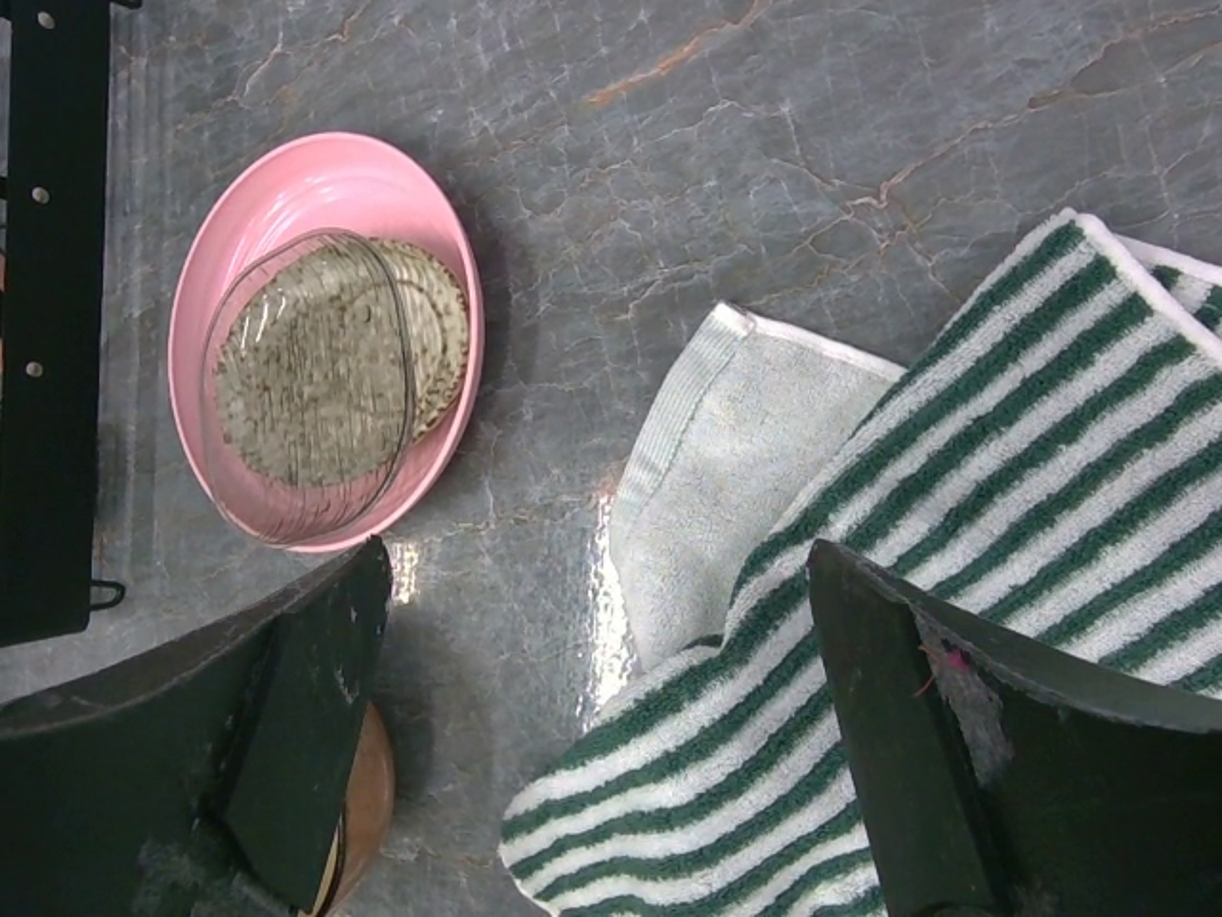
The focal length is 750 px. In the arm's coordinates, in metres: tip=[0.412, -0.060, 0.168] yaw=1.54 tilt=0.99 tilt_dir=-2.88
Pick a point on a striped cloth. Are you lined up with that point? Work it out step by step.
Striped cloth: pixel (1033, 476)
Where the gripper would land if lowered vertically: (754, 536)
Offset right in the picture: about 0.091 m
Offset up in the picture: about 0.020 m
Picture right, in the arm's axes = (cos(yaw), sin(yaw)) = (cos(1.54), sin(1.54)) = (0.031, 1.000)
Picture up, in the arm's axes = (-sin(yaw), cos(yaw)) = (-1.000, 0.031)
Move = offset right * picture right + offset up * picture up = 0.091 * (0.031, 1.000) + 0.020 * (-1.000, 0.031) = (-0.017, 0.092) m
Target = tip + move = (0.412, -0.060) + (-0.017, 0.092) = (0.395, 0.032) m
Length of the move = sqrt((-0.017)^2 + 0.092^2) = 0.094 m
Lined up (within 0.02 m)? 0.094 >= 0.02, so no
